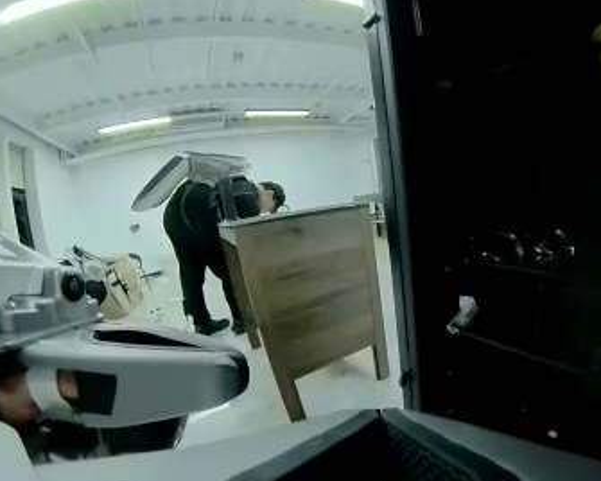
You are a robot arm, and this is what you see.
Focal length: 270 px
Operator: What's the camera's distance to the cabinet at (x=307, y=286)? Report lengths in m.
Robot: Approximately 0.90 m.
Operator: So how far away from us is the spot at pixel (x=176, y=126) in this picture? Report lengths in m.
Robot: Approximately 5.57 m.
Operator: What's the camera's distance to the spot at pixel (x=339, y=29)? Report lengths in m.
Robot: Approximately 3.10 m.
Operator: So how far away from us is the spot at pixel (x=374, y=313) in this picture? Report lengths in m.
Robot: Approximately 1.01 m.
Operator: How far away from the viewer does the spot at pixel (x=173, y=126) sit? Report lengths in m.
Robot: Approximately 5.54 m.
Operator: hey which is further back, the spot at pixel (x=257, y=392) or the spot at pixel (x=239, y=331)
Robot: The spot at pixel (x=239, y=331).
